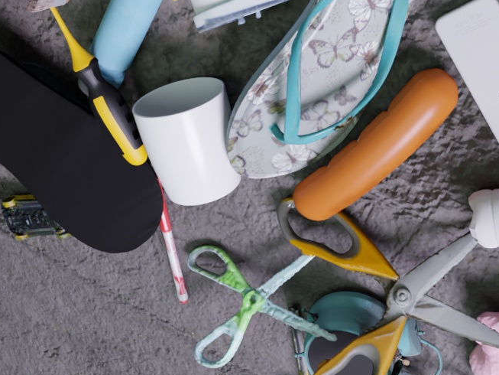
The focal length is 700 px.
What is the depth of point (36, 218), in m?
0.741
